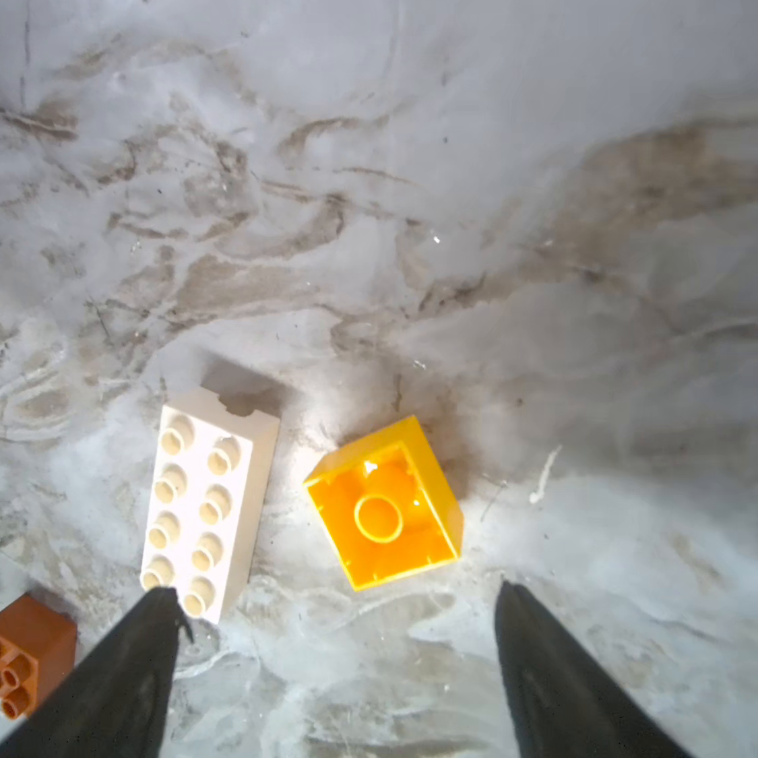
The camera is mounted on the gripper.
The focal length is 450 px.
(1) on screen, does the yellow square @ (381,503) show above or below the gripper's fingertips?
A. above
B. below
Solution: A
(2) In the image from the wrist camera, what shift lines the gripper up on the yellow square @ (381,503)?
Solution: 1.0 centimeters to the right, then 0.3 centimeters up
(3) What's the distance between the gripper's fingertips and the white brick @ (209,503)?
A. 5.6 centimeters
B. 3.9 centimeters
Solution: A
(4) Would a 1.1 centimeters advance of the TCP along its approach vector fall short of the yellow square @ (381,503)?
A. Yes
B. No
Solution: A
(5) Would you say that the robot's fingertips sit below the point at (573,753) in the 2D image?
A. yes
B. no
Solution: B
